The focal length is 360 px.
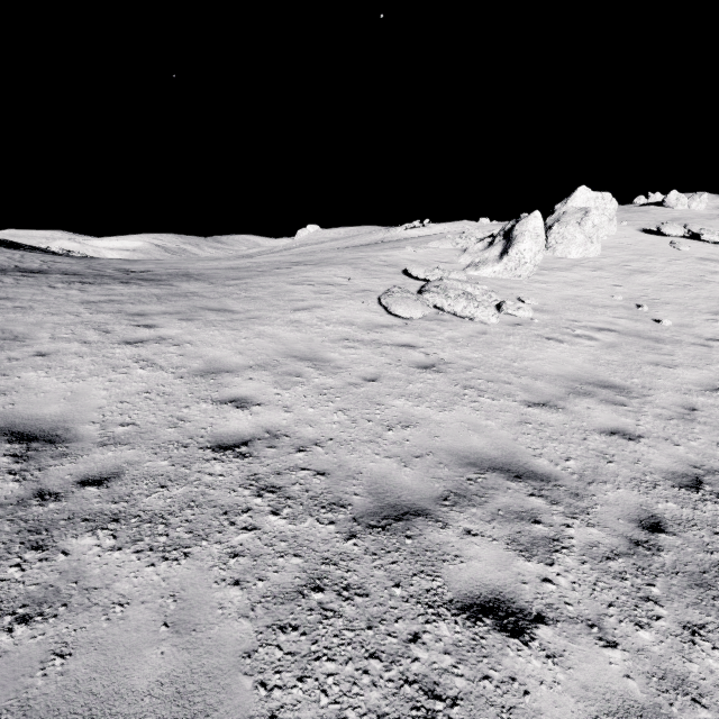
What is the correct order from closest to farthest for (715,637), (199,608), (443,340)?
(199,608)
(715,637)
(443,340)

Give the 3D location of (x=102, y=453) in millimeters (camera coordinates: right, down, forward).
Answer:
(-2965, 1084, 4152)

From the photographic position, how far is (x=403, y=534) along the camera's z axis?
11.1 feet

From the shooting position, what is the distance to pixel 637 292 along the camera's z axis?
43.3 ft

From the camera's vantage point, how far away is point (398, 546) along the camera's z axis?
325cm

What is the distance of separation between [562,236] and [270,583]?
1835 cm

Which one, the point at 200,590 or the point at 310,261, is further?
the point at 310,261

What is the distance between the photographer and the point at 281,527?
11.0ft

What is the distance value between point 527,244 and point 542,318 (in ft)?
14.6

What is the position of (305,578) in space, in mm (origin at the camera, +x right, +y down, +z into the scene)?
(-438, 1756, 2889)

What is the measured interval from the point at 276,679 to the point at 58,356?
663 centimetres

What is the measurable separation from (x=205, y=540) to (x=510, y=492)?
3210 millimetres

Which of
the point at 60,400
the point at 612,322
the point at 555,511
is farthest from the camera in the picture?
the point at 612,322

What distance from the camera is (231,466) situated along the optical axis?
13.5 feet

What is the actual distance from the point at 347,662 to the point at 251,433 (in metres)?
2.96

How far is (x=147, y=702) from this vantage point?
2.08 m

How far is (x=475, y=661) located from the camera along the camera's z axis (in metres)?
2.45

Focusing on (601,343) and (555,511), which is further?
(601,343)

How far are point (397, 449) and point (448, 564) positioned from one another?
67.1 inches

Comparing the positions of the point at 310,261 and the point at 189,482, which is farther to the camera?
the point at 310,261

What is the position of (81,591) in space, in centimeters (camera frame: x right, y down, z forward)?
(-205, 171, 264)

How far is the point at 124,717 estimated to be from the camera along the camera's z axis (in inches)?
79.0

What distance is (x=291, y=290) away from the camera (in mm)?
11773
